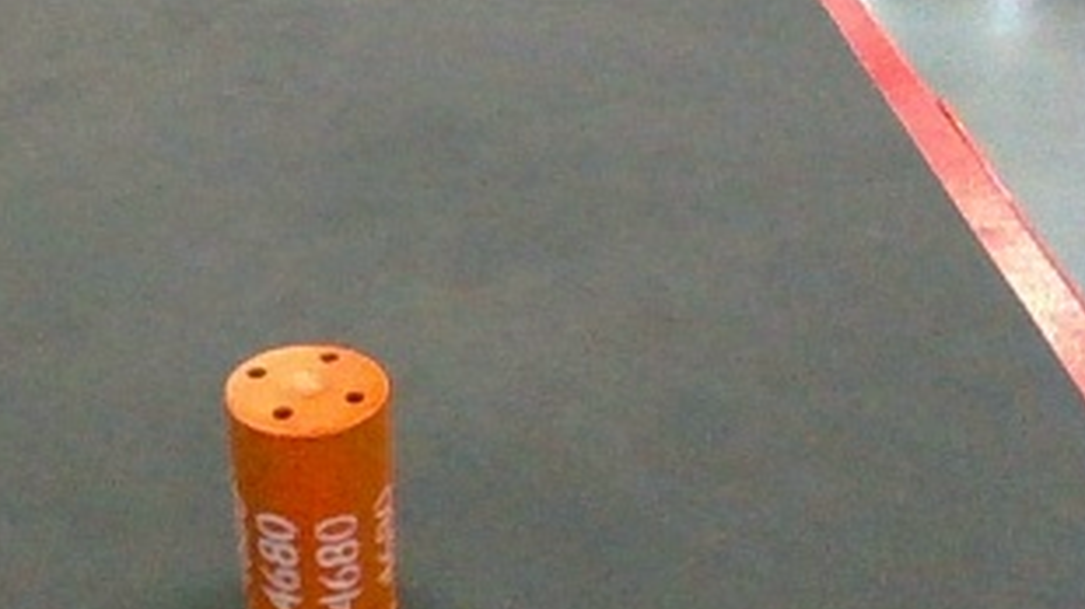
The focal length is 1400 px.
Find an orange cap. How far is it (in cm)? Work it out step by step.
Position in the image: (313, 495)
Endpoints: (235, 503), (393, 497)
Span in pixels = sqrt((393 - 235)**2 + (503 - 497)**2) = 158 px
Real span ~ 4.2 cm
Distance from the camera = focal length * real span / span in pixels = 1400 * 4.2 / 158 = 37.2 cm
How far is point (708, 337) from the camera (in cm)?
55.8
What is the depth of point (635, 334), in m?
0.561
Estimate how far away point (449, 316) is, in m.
0.571
